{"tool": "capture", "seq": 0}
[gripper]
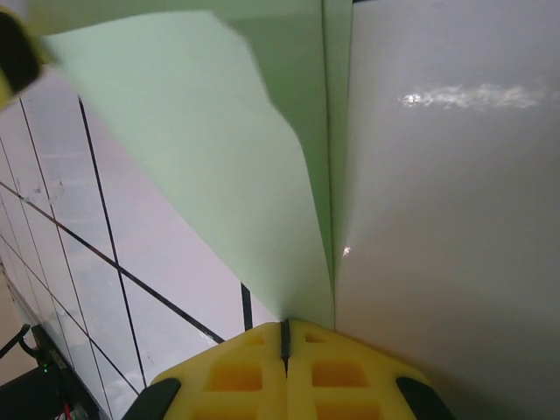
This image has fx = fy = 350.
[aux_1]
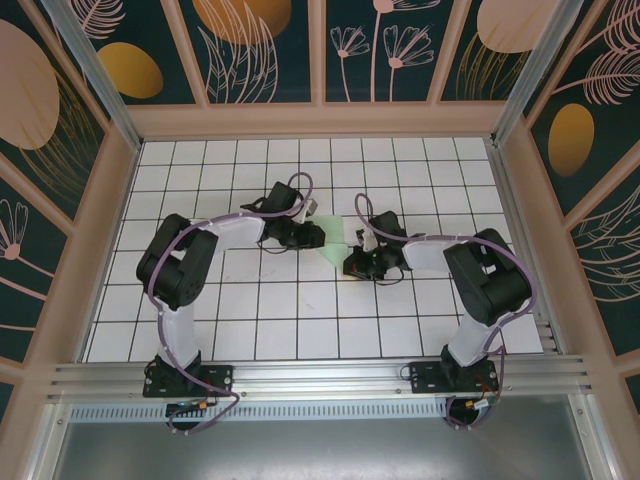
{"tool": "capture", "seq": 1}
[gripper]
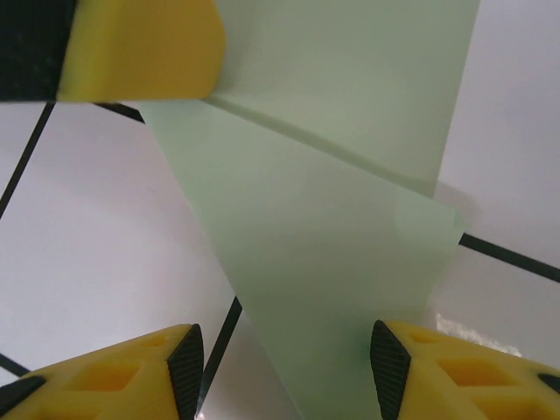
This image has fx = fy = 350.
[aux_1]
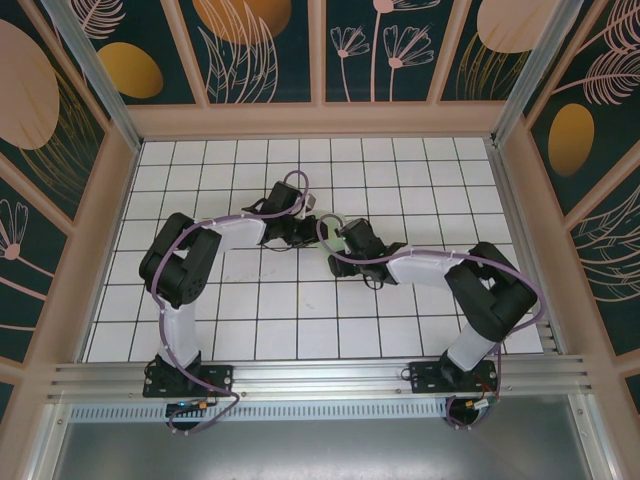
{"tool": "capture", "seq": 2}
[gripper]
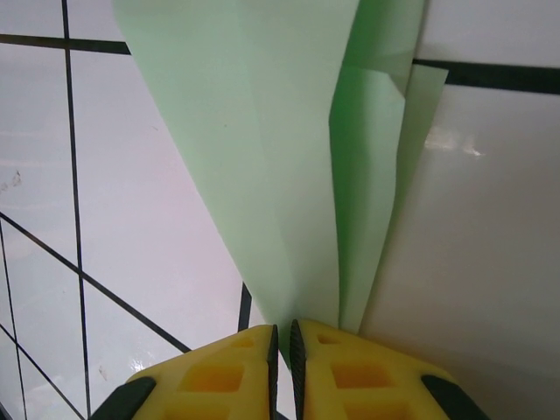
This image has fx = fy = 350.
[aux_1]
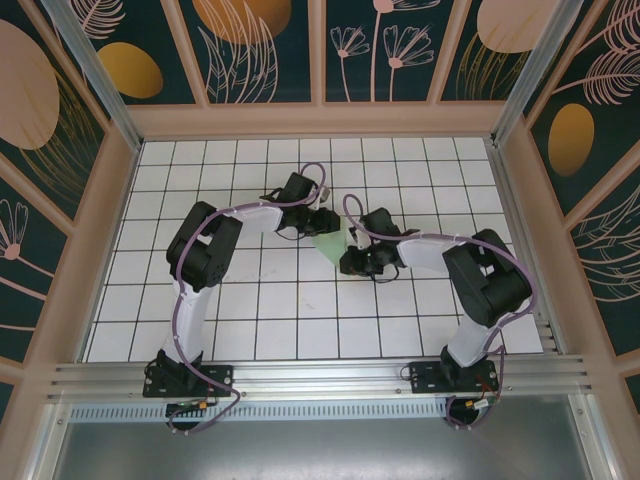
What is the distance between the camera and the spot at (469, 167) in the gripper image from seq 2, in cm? 6.3 cm.
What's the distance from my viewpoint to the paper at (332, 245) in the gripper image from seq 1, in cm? 10.9 cm.
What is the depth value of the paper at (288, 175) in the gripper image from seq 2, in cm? 8.2 cm.
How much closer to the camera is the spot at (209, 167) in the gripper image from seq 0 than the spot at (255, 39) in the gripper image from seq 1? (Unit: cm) 2.9 cm.
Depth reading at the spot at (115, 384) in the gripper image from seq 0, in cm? 26.1 cm.
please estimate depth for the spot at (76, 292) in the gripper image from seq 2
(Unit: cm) 17.2 cm.
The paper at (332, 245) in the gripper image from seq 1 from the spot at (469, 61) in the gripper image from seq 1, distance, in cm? 7.5 cm.
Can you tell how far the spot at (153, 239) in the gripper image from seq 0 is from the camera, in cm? 13.8 cm.
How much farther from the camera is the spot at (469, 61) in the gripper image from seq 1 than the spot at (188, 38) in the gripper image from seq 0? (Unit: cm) 2.7 cm.
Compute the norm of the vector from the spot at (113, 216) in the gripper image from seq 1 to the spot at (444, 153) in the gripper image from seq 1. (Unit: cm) 11.6 cm.
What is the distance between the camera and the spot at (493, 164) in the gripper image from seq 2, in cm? 6.1 cm.
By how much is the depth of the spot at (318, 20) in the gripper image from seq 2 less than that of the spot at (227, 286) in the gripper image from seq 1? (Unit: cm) 4.4 cm.
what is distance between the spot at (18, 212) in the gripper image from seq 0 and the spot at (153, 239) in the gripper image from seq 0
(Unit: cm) 28.1 cm.
